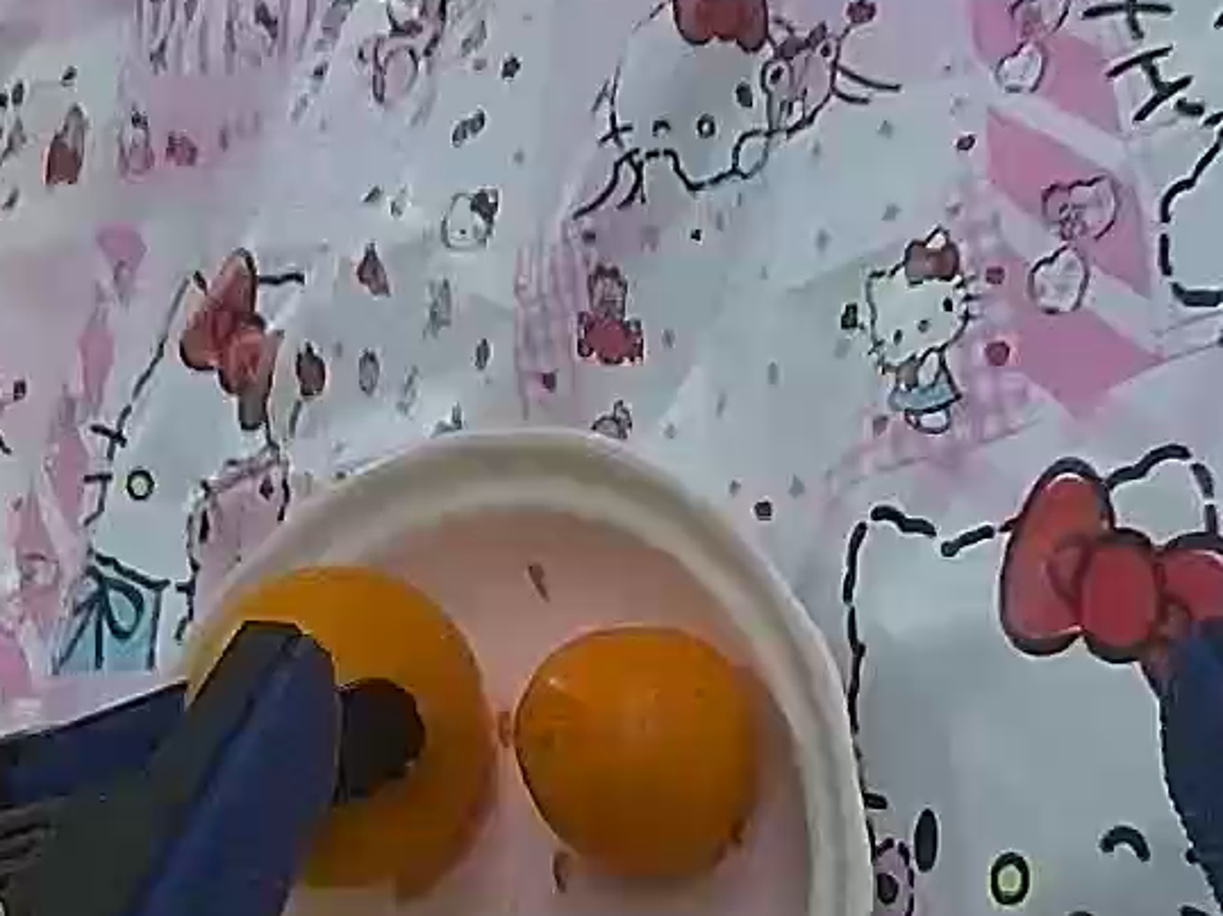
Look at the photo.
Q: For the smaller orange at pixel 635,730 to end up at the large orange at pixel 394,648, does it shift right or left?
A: Left
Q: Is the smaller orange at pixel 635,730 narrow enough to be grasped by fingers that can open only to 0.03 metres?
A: No
